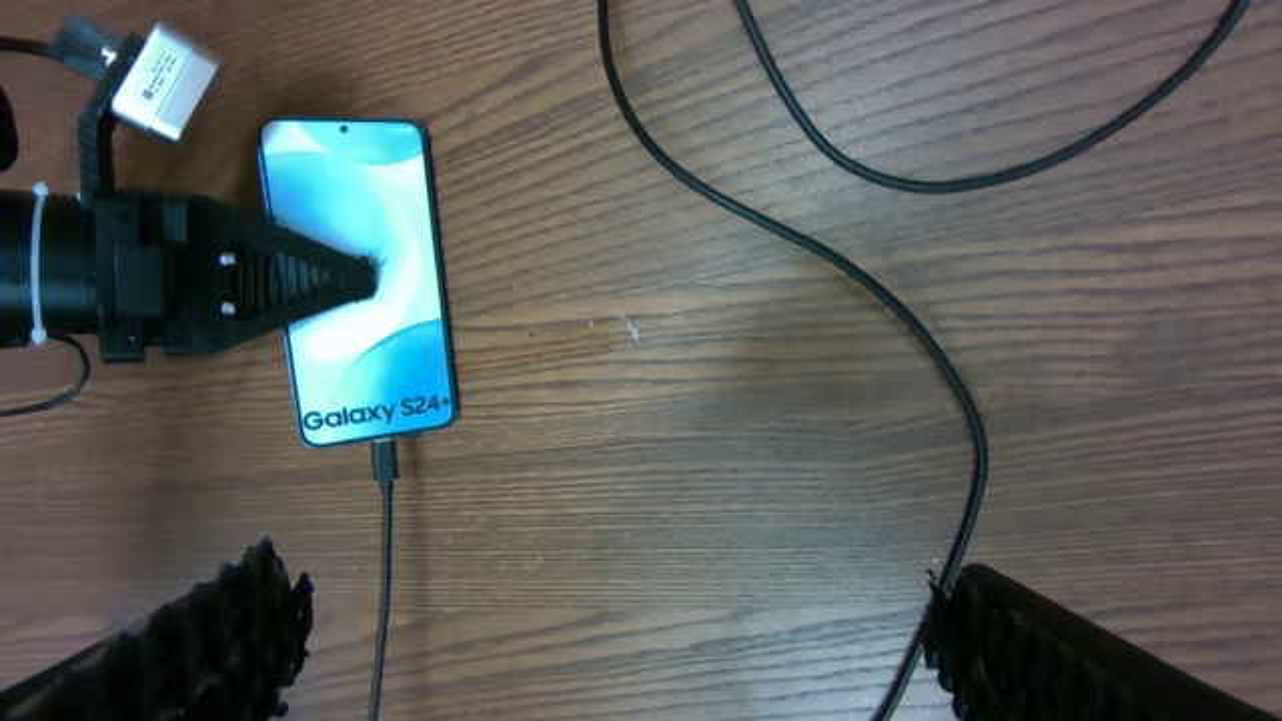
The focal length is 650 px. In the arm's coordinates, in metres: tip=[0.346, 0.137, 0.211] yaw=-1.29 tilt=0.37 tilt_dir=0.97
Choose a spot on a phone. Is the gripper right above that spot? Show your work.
Phone: pixel (345, 167)
Spot straight below the gripper: (749, 367)
Error right in the picture ≈ -0.200 m
Error up in the picture ≈ 0.096 m
Picture right, in the arm's axes = (cos(yaw), sin(yaw)) = (cos(-1.29), sin(-1.29)) = (0.277, -0.961)
Picture up, in the arm's axes = (-sin(yaw), cos(yaw)) = (0.961, 0.277)
Move = error right * picture right + error up * picture up = -0.200 * (0.277, -0.961) + 0.096 * (0.961, 0.277) = (0.037, 0.219) m
Target = tip + move = (0.346, 0.137) + (0.037, 0.219) = (0.383, 0.356) m
Length of the move = sqrt(0.037^2 + 0.219^2) = 0.222 m
Lined up (within 0.02 m)? 0.222 >= 0.02, so no
